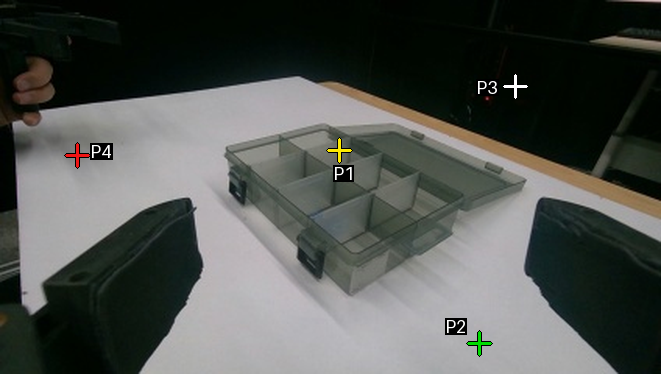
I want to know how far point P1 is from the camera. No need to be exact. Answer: ~15 in.
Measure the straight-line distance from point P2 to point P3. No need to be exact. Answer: ~69 in.
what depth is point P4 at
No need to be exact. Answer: ~15 in.
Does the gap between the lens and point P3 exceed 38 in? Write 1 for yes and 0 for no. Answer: 1
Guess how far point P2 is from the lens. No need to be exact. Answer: ~8 in.
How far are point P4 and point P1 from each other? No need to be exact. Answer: ~12 in.
